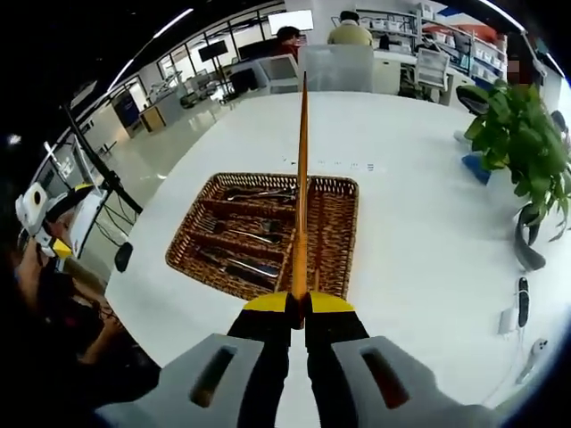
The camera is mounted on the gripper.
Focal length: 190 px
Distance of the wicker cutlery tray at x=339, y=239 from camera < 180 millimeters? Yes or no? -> no
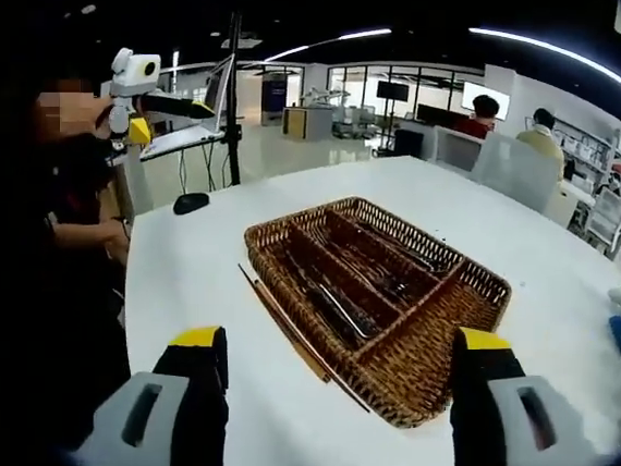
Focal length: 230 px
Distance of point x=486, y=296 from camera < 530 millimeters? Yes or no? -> yes
